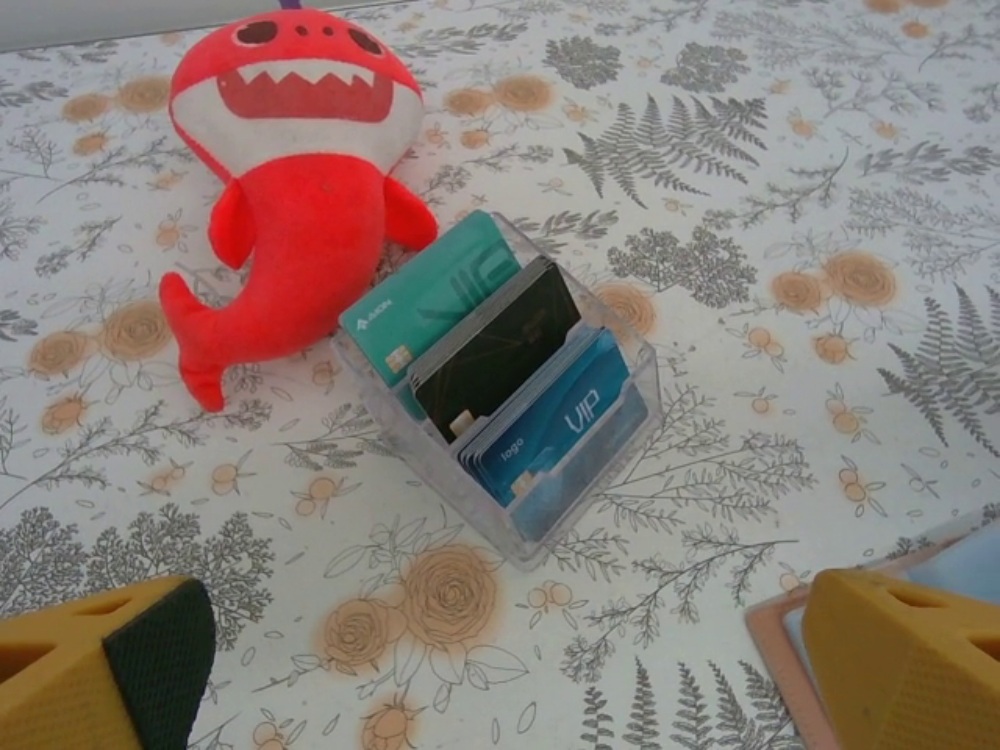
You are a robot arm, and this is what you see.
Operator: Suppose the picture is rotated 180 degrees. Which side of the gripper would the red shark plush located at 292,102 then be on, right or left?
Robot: right
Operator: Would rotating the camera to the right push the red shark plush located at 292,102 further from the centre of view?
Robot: yes
